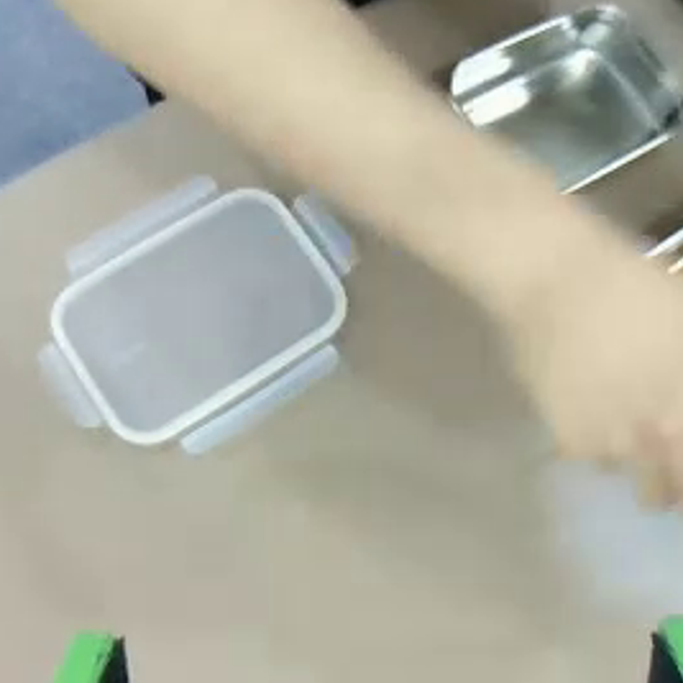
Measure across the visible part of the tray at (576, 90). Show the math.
Real span ≈ 12.8 cm
Opposite edges: (532, 29), (611, 170)
Apparent span = √((611 - 532)² + (170 - 29)²) = 162 px
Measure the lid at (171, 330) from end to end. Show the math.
Real span ≈ 18.6 cm
Opposite edges: (83, 384), (313, 246)
Apparent span = √((313 - 83)² + (384 - 246)²) = 268 px
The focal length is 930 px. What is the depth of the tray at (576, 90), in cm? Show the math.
Depth = focal length · real span / apparent span = 930 · 12.8 / 162 = 73.5 cm
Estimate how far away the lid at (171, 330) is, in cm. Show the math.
Depth = focal length · real span / apparent span = 930 · 18.6 / 268 = 64.5 cm
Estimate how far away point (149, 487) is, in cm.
59.2
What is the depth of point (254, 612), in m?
0.580
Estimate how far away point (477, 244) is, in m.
0.404
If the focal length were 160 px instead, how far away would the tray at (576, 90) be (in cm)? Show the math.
Depth = focal length · real span / apparent span = 160 · 12.8 / 162 = 12.6 cm
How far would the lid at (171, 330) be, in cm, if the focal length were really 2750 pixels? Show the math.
Depth = focal length · real span / apparent span = 2750 · 18.6 / 268 = 190.9 cm
